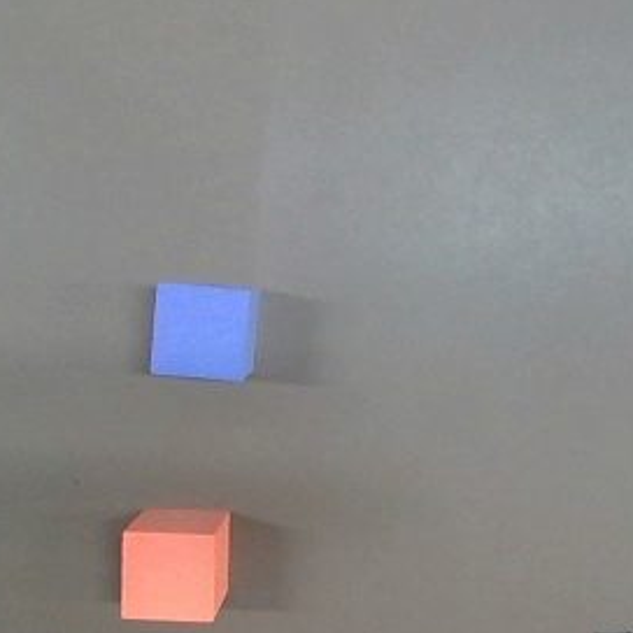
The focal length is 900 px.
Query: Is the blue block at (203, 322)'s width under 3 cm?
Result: No
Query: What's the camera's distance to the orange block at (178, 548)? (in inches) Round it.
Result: 24
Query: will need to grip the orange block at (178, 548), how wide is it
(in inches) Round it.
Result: 3
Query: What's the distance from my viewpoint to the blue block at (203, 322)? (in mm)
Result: 581
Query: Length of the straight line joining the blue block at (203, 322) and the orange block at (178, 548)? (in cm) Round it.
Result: 15
